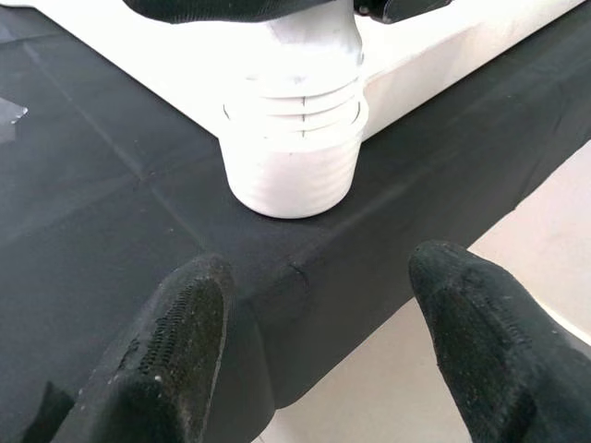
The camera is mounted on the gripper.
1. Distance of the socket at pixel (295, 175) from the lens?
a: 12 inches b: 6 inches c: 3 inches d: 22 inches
b
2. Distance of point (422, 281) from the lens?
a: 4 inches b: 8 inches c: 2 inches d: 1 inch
a
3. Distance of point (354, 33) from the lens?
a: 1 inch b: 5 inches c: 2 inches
b
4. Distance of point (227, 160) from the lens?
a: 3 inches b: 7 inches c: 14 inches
b
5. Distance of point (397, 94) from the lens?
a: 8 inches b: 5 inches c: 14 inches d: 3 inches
a
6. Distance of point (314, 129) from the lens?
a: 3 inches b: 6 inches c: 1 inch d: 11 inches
b
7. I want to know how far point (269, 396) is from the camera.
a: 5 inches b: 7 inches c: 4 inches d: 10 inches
b
